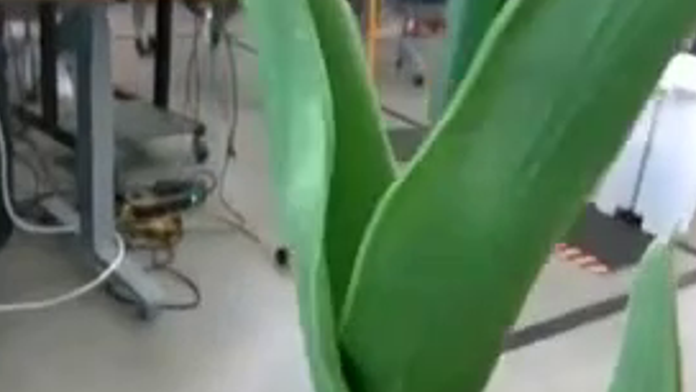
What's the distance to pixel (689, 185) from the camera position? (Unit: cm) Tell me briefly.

Pixel (689, 185) appears at a camera distance of 312.9cm.

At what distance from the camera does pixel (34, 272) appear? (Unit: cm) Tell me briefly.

From where the picture was taken, pixel (34, 272) is about 235.1cm away.

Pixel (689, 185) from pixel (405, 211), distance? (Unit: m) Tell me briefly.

The distance from pixel (689, 185) to pixel (405, 211) is 3.286m.

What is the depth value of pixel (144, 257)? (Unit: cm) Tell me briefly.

The depth of pixel (144, 257) is 253.7cm.

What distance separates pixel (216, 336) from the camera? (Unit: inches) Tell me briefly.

In this image, the depth of pixel (216, 336) is roughly 85.3in.

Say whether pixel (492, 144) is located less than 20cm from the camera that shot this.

yep

